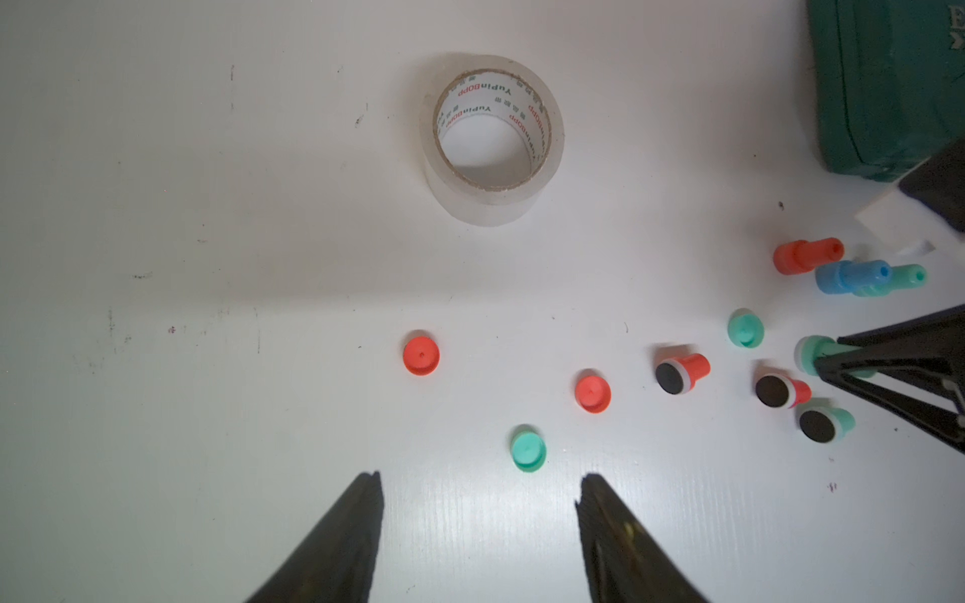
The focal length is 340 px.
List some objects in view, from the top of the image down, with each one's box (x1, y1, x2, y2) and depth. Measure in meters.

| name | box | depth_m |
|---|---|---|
| clear tape roll | [420, 55, 564, 226] | 0.235 |
| red plastic cap | [773, 238, 845, 275] | 0.273 |
| blue marker | [815, 260, 893, 294] | 0.276 |
| green plastic cap | [728, 310, 764, 349] | 0.278 |
| red plastic cap | [403, 336, 440, 376] | 0.248 |
| red plastic cap | [677, 354, 711, 387] | 0.254 |
| red marker | [656, 354, 711, 394] | 0.249 |
| red marker | [755, 373, 812, 408] | 0.262 |
| red plastic cap | [575, 375, 612, 414] | 0.260 |
| red plastic cap | [791, 379, 812, 408] | 0.264 |
| green plastic cap | [511, 430, 546, 472] | 0.251 |

